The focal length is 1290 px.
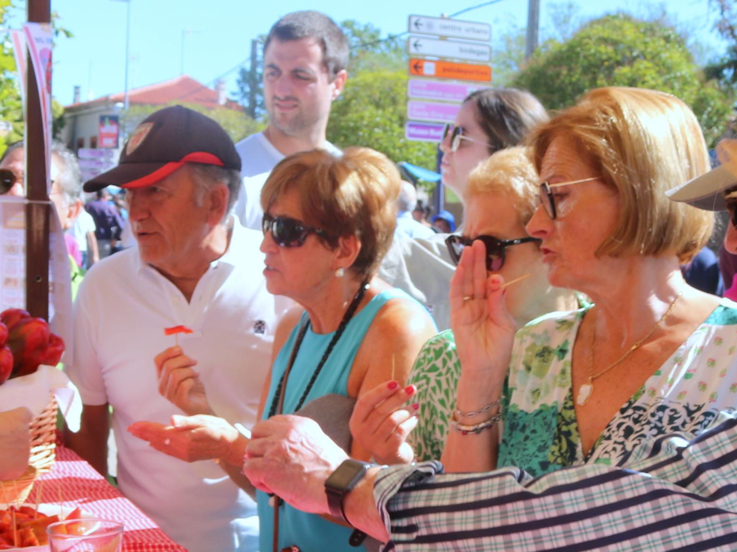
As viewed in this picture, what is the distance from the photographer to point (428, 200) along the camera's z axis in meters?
26.9

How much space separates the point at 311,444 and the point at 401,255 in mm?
3209

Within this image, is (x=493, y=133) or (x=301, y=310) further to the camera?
(x=493, y=133)

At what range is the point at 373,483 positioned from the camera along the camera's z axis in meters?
2.06

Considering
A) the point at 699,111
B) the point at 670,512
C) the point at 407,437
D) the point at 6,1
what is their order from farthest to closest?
the point at 699,111 > the point at 6,1 > the point at 407,437 > the point at 670,512

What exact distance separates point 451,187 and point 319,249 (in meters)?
2.51

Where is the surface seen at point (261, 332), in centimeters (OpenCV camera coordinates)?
(-34, 18, 410)

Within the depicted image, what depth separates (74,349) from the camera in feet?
13.8

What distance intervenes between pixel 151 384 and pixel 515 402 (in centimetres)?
183

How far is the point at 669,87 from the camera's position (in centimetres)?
3150

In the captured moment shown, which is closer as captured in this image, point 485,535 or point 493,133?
point 485,535

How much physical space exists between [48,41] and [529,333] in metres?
3.03

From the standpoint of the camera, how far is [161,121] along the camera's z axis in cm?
404

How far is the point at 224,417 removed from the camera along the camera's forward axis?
13.2 ft

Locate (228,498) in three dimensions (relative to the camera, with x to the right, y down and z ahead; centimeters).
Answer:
(-43, 68, 392)

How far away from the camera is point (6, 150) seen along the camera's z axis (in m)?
7.74

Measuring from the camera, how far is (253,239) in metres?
4.32

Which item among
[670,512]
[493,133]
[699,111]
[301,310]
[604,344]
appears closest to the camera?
[670,512]

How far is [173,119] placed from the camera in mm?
4038

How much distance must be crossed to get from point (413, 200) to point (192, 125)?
1239 centimetres

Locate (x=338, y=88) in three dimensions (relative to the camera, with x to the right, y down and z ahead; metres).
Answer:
(-0.13, -0.83, 5.93)

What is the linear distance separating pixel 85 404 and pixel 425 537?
8.27ft

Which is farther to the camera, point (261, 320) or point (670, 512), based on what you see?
point (261, 320)
